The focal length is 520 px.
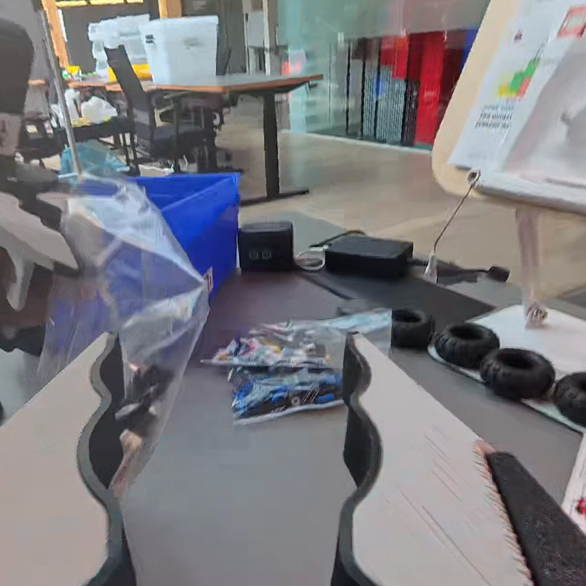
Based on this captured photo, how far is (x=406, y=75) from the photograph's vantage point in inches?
214.49

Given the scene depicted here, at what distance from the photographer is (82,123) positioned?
2.772m

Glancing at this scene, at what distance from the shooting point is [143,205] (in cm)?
25.0

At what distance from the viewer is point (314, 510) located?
0.338 m

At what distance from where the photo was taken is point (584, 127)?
0.424 metres

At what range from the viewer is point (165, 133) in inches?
144.20

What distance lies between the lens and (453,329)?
0.519 metres

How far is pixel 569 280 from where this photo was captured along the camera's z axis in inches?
94.19
